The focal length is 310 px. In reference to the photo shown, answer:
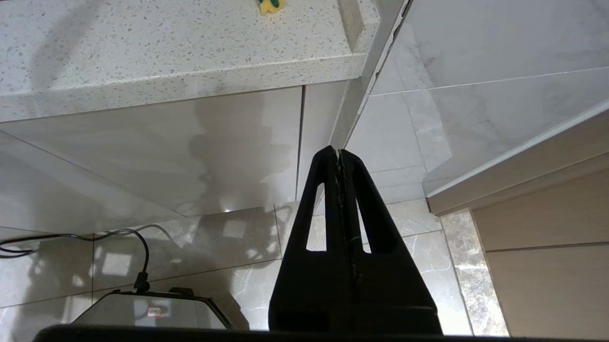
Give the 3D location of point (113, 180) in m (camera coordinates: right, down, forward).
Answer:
(-0.350, 0.018, 0.572)

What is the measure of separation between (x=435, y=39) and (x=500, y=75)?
0.460ft

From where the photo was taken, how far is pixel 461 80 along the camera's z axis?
1.171ft

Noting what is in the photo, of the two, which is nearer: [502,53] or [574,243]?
[502,53]

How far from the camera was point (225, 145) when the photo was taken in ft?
1.607

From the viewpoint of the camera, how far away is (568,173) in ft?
1.952

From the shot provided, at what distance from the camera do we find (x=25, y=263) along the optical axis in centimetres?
107.0

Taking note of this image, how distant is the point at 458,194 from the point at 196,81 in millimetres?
839

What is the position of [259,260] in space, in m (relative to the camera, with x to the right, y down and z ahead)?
(-0.146, 0.295, 1.024)

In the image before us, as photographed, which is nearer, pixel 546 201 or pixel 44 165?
pixel 44 165

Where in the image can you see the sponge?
[269, 3]

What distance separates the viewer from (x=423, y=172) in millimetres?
762

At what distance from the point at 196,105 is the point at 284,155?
0.247 meters

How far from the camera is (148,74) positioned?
27.4 centimetres

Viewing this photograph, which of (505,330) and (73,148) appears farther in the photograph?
(505,330)

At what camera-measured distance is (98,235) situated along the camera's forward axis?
3.539 feet

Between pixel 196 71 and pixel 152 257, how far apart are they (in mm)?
936

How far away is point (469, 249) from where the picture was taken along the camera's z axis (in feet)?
3.391
